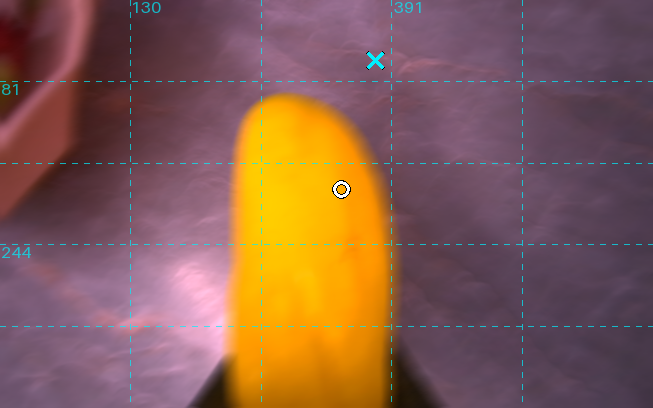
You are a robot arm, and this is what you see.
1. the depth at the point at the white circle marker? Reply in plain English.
I'd estimate 2.8 inches.
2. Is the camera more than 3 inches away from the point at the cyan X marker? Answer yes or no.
Yes.
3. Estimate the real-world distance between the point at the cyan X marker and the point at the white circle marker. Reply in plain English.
Straight line: 3.2 inches.
